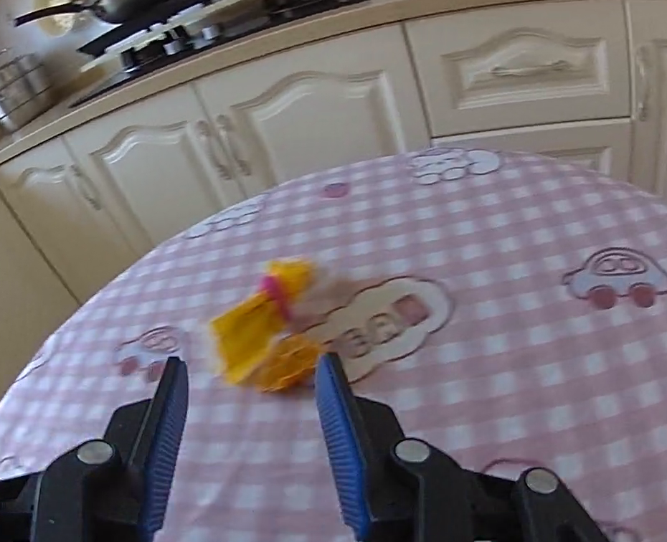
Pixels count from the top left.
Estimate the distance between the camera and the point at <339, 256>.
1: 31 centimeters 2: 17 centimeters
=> 1
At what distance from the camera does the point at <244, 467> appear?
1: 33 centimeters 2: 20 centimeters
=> 2
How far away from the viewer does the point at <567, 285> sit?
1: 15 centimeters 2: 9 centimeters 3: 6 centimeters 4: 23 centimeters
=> 4
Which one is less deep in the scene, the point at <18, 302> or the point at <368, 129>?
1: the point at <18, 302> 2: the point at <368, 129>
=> 2
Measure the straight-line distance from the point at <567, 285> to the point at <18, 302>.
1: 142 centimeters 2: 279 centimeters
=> 1
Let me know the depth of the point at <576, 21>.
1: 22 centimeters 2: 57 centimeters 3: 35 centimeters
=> 2
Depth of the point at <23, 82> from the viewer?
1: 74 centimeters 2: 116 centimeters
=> 2
